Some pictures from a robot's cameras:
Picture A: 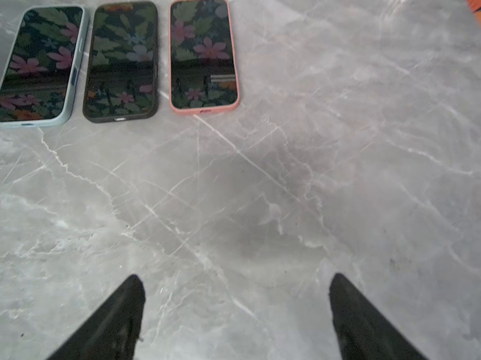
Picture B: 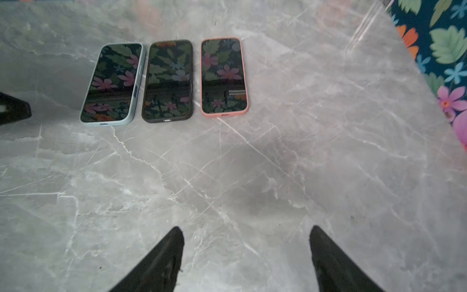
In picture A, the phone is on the left.
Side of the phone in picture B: left.
